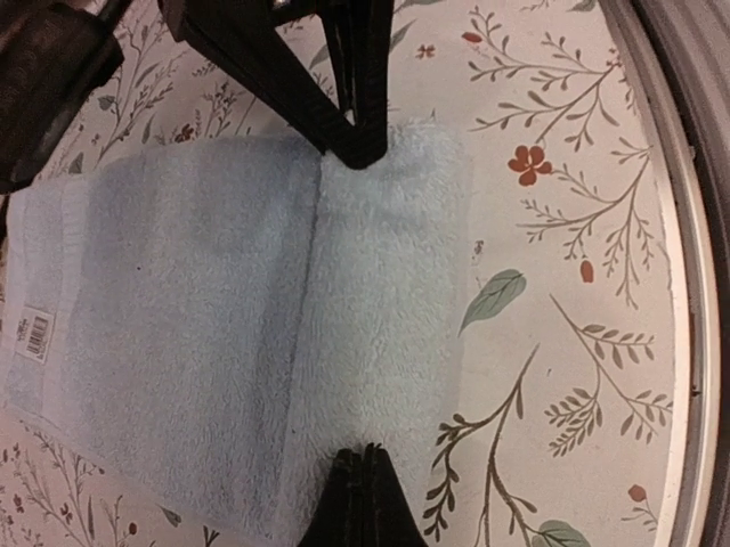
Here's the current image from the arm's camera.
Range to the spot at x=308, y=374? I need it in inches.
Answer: 5.3
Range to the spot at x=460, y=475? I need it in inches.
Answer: 4.8
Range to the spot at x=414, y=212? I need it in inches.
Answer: 5.6
